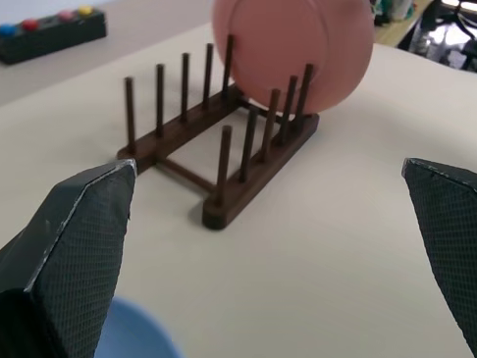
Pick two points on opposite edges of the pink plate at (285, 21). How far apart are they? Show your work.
Actual span ≈ 17.3 cm
Endpoints: (213, 8), (372, 37)
Span in the image = √((372 − 213)² + (37 − 8)²) = 162 px
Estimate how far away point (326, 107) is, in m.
0.420
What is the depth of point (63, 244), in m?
0.064
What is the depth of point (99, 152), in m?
0.388
